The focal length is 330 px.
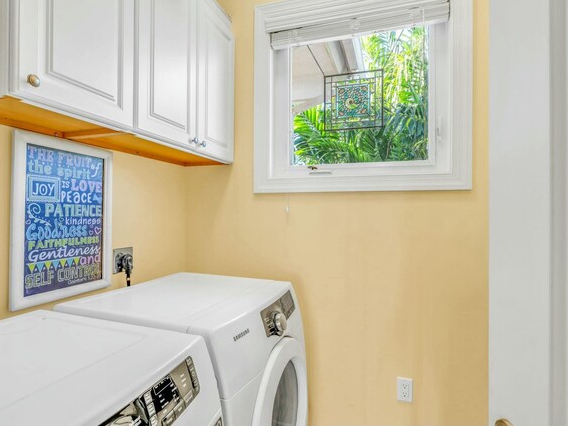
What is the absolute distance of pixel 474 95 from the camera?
4.69ft

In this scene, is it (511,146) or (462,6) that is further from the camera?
(462,6)

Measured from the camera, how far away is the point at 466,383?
4.74 feet

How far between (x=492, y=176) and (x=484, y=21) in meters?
1.26

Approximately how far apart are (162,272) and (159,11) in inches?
46.0

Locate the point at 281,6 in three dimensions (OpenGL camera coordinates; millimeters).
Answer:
(-15, 1051, -1659)

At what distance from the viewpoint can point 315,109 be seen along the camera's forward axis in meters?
1.75

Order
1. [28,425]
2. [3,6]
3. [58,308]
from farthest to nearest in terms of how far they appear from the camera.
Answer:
[58,308]
[3,6]
[28,425]

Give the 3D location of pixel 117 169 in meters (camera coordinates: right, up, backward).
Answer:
(-0.73, 0.19, -1.40)

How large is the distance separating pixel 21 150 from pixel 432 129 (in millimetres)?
1626

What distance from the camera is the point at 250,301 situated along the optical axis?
1.11 metres

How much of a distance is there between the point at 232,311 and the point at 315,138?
108 cm

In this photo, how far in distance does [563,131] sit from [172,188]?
65.3 inches

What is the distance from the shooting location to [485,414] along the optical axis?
4.66 ft

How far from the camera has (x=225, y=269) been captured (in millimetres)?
1786

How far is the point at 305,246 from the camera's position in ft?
5.44

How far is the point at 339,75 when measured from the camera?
1698mm

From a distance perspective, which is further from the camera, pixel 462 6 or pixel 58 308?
pixel 462 6

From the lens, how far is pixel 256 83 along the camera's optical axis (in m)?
1.71

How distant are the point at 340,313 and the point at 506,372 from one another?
1112mm

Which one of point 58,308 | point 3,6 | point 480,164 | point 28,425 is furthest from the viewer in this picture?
point 480,164

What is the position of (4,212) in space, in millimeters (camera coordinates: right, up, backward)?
(-864, 1, -981)

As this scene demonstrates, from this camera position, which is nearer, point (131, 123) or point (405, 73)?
point (131, 123)
